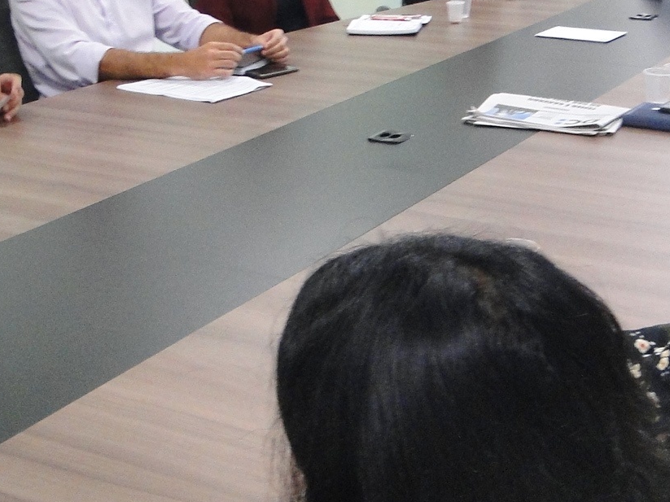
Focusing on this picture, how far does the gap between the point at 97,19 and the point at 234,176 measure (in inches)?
52.1

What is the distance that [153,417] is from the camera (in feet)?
4.72

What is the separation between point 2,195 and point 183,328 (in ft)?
2.52

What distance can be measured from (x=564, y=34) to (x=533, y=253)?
118 inches

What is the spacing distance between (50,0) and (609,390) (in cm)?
291

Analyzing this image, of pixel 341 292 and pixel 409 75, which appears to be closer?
pixel 341 292

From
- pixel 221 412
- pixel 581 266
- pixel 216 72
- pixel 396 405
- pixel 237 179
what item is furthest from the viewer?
pixel 216 72

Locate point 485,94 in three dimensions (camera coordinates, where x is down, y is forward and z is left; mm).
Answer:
(-393, 2936, -378)

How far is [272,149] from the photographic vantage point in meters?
2.53

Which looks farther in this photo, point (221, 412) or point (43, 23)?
point (43, 23)

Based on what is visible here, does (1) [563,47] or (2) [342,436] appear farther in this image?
(1) [563,47]

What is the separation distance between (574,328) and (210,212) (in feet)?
4.99

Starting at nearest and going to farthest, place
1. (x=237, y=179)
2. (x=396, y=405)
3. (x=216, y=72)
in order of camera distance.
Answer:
(x=396, y=405), (x=237, y=179), (x=216, y=72)

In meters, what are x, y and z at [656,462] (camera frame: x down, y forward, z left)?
(0.13, 0.73, -0.20)

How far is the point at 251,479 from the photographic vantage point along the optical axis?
4.29 feet

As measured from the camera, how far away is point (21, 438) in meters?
1.39

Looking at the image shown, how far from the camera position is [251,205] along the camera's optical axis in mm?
2186

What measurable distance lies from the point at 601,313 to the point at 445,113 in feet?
6.89

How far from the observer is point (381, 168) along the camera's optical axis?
7.76 ft

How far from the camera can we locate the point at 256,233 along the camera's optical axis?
204cm

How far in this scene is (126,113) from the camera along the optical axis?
289cm

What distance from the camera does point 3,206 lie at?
7.28 ft

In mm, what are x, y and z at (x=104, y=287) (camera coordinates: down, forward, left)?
(57, 1833, 361)
